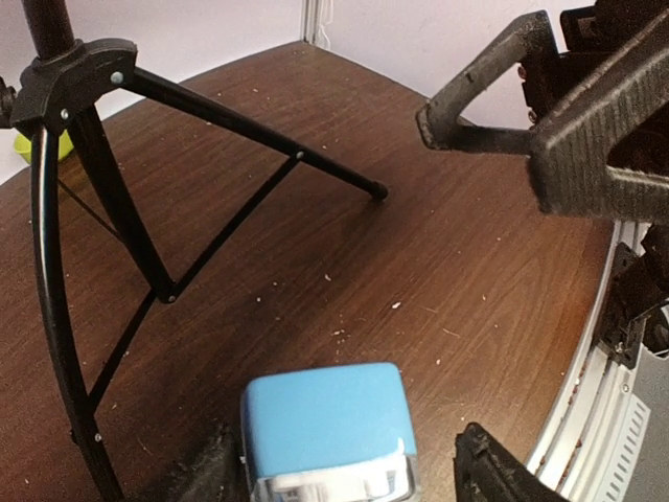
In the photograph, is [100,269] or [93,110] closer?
[93,110]

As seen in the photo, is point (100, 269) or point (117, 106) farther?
point (117, 106)

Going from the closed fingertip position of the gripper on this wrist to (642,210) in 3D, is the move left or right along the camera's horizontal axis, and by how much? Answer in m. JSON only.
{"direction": "right", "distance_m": 0.062}

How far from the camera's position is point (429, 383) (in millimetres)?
281

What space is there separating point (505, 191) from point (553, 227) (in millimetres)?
82

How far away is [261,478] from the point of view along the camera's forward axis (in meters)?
0.067

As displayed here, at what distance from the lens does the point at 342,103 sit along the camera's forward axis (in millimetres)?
511

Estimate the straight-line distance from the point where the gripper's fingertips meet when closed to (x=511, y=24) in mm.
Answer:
165

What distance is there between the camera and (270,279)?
1.051ft

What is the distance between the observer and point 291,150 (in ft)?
0.811

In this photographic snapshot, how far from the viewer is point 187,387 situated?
25.4 centimetres

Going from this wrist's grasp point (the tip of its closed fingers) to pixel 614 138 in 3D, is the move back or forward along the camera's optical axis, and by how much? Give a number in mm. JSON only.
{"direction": "back", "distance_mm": 45}

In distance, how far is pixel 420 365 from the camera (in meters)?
0.289

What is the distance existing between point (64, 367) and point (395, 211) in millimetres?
342

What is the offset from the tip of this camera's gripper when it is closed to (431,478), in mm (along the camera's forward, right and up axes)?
(141, 67, -117)

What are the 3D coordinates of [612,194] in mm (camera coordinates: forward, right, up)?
(54, 52, 13)

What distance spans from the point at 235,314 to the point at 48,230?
0.648 ft

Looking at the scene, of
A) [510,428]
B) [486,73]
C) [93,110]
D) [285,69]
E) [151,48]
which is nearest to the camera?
[486,73]

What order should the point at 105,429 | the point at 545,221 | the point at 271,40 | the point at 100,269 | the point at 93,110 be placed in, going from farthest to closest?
1. the point at 271,40
2. the point at 545,221
3. the point at 100,269
4. the point at 105,429
5. the point at 93,110

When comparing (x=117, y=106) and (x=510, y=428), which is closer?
(x=510, y=428)

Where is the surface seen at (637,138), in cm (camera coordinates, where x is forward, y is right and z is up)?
(9.1, 10.6, 4.4)

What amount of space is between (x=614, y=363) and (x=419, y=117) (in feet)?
1.214

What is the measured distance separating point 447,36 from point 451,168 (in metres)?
0.289

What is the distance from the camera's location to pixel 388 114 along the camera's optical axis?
50.6 centimetres

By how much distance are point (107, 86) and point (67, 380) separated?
134 mm

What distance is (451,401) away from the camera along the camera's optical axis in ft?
0.896

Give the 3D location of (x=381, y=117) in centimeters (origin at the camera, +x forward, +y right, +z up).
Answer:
(49.7, 5.6, 21.6)
